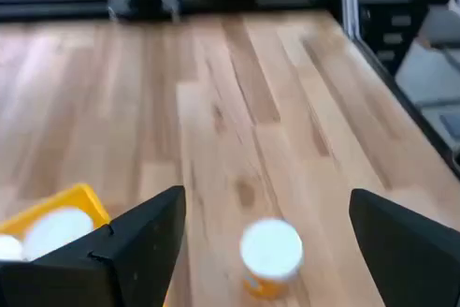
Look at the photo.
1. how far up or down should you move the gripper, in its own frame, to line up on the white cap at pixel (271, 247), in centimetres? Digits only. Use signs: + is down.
8.3
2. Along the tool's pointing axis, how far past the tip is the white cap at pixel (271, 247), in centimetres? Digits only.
8.4
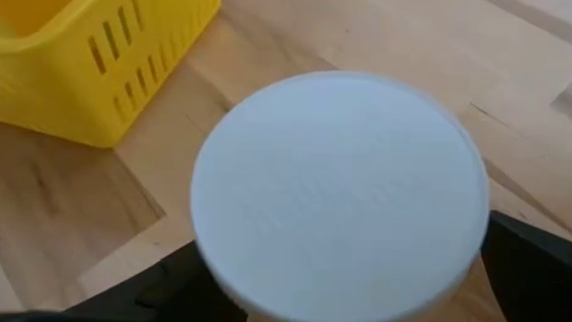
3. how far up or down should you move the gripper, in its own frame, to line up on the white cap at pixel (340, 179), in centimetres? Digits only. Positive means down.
-2.7
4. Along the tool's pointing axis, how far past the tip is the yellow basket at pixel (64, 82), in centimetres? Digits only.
0.8
